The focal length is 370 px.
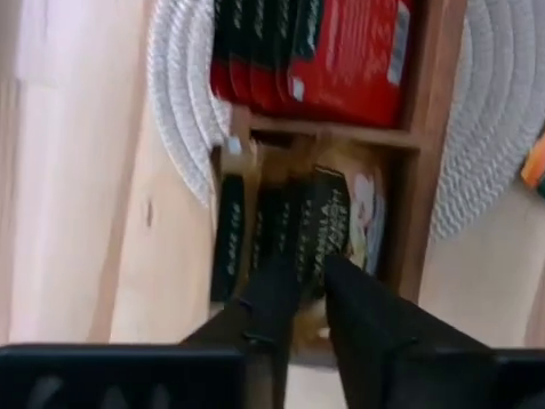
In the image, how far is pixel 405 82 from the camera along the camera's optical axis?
0.148m

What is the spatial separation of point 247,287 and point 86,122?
16.0 cm

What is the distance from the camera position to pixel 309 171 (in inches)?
4.58

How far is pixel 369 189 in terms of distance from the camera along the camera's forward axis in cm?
14.0

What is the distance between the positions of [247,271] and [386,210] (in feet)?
0.214

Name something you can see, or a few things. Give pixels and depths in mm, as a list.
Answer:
- round woven mat [178, 103]: 186 mm
- green-grey tea sachet [327, 216]: 115 mm

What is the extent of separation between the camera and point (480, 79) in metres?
0.176

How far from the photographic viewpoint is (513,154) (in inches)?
7.03

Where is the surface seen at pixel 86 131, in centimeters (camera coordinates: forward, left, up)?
(19.7, 9.8, 3.8)

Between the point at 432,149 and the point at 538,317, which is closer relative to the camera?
the point at 432,149

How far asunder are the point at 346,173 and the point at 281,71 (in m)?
0.040

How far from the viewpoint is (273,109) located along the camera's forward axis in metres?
0.121

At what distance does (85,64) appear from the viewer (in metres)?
0.193

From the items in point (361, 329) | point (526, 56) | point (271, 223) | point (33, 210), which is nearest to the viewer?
point (361, 329)

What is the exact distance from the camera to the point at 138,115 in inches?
7.65

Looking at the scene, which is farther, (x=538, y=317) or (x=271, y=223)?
(x=538, y=317)

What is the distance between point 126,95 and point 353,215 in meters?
0.136

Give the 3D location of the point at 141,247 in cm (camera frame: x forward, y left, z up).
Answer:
(20.1, 7.1, -2.3)
